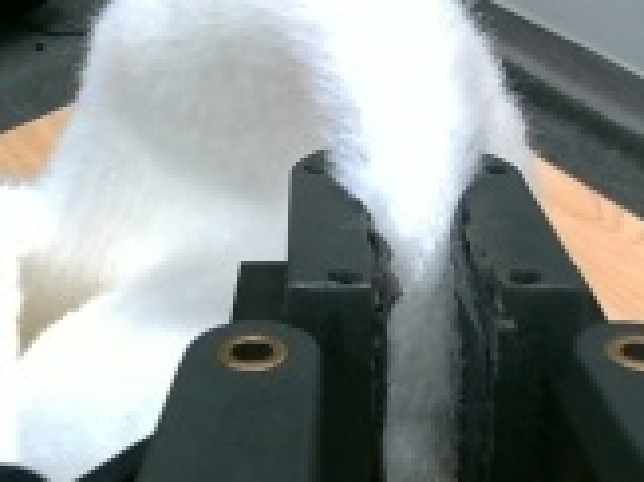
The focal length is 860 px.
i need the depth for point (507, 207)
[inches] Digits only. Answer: 4
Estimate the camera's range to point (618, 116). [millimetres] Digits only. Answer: 1547
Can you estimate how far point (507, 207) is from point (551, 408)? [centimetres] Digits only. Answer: 2
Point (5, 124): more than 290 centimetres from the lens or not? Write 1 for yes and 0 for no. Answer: 0
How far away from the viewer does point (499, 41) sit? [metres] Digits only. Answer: 1.71
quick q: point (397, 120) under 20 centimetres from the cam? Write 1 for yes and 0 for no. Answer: 1
